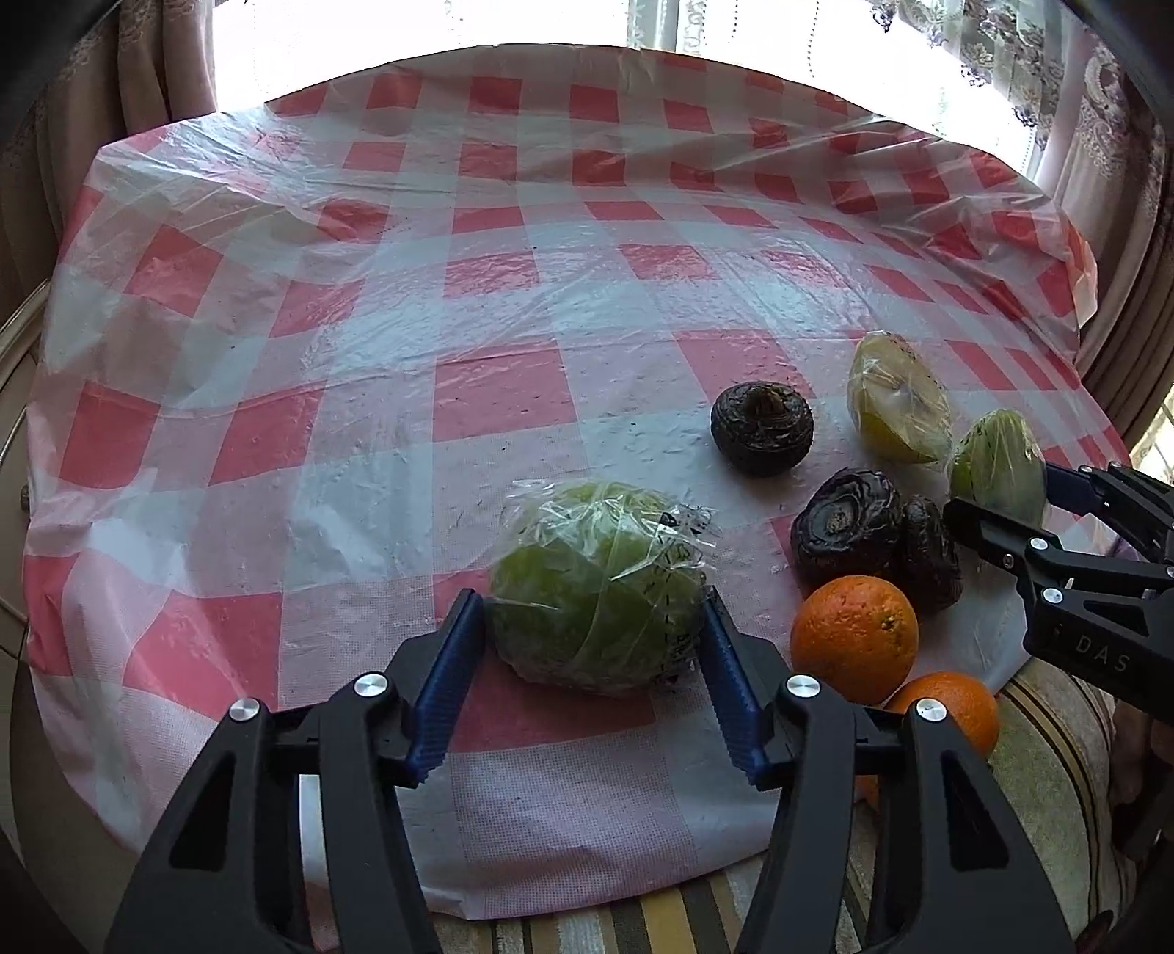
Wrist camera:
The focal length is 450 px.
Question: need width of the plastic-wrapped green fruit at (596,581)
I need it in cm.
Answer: 5.1

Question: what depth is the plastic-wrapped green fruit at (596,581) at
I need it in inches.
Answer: 3.9

